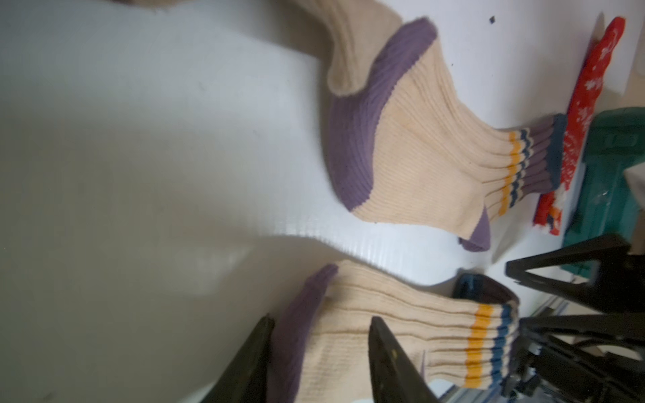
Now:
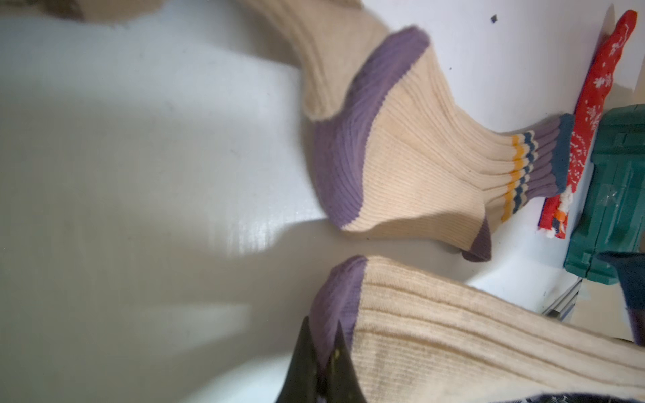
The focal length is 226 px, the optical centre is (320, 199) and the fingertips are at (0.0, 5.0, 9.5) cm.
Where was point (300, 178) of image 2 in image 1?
[315, 161]
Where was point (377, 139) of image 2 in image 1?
[385, 127]
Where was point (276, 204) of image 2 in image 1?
[293, 185]
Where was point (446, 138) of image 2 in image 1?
[449, 130]
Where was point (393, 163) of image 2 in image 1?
[399, 151]
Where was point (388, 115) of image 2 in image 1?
[396, 104]
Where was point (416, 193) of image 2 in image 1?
[420, 181]
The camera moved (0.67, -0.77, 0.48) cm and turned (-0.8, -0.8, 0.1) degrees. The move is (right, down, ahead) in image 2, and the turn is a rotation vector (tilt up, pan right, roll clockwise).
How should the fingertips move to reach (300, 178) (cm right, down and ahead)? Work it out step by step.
In image 1: (315, 161)
Lens distortion: small
Corrected for the turn = (315, 161) rotated by (0.8, 0.8, -0.1) degrees = (318, 158)
Shift in y = 158 − 178 = -20 px
Pixels from centre = 158 − 199 = -41 px
Depth = (focal length × move down − pixels from centre × move ahead) / shift = (226 × (-0.77) − (-41) × 0.48) / (-20) = (-174.02 − (-19.68)) / (-20) = -154.34 / (-20) = 7.7 cm
Right of the camera = (x − centre x) × depth / focal length = (300 − 320) × 7.7 / 226 = -0.7 cm
Down from the camera = (y − centre y) × depth / focal length = (178 − 199) × 7.7 / 226 = -0.7 cm
Offset = (right, down, depth) − fingertips = (-0.7, -0.7, 7.7) − (0.0, 5.0, 9.5) = (-0.7, -5.7, -1.8) cm
Would the fingertips close on that exact spot? no
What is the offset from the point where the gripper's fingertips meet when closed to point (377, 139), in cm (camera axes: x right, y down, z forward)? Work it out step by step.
In image 1: (385, 127)
Lens distortion: small, but non-square pixels can throw off triangulation
Depth by eye ≈ 9.0 cm
Right of the camera ≈ 2.2 cm
Down from the camera ≈ -2.2 cm
Offset = (right, down, depth) − fingertips = (2.2, -2.2, 9.0) − (0.0, 5.0, 9.5) = (2.2, -7.2, -0.5) cm
Would the fingertips close on that exact spot? no
